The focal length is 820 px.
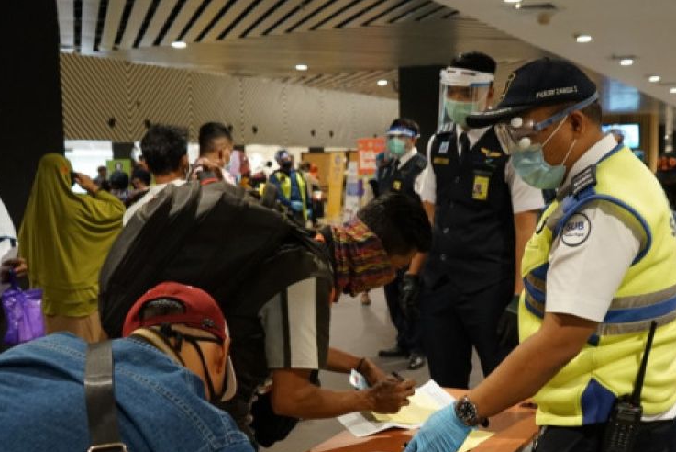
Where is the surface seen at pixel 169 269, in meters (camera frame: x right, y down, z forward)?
(-0.34, 0.09, 1.69)

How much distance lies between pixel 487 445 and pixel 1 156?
447 centimetres

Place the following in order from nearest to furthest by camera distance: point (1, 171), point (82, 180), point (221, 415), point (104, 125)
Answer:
point (221, 415)
point (82, 180)
point (1, 171)
point (104, 125)

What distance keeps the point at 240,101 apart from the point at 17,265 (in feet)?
51.1

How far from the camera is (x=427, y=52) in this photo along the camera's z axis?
11.6 meters

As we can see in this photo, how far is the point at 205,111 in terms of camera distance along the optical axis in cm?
1794

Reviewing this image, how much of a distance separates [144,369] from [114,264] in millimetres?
671

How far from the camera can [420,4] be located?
336 inches

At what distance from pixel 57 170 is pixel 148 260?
8.59 feet

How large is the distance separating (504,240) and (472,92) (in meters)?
0.62

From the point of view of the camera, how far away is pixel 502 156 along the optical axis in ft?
10.4

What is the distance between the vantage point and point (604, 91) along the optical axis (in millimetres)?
14907

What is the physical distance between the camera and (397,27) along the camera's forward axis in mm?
9783

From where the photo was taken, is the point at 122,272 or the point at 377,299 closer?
the point at 122,272

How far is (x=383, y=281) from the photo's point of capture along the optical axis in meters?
2.10

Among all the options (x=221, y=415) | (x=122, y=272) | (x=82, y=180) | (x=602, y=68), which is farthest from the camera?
(x=602, y=68)

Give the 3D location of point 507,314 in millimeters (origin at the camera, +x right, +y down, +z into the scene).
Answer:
(585, 304, 2781)

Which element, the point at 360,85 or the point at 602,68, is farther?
the point at 360,85

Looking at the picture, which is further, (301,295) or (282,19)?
(282,19)

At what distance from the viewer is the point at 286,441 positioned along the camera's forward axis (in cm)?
444

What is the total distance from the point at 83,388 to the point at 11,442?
98 mm

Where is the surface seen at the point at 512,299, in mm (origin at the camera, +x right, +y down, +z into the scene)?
(674, 281, 3123)

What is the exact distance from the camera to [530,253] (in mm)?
1797
